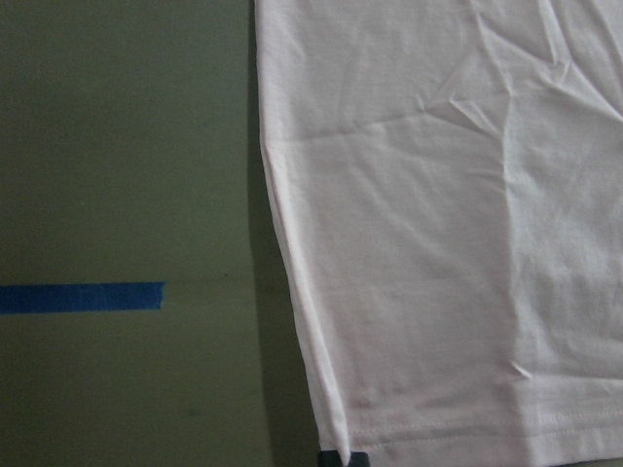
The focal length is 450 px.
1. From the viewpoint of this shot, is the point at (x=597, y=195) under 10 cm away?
No
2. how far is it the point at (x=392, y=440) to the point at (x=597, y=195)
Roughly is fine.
About 14 cm
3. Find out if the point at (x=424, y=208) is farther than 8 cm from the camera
Yes
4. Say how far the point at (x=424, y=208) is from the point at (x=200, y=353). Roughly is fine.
About 11 cm
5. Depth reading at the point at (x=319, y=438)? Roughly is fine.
About 17 cm
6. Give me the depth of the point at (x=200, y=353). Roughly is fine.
About 17 cm
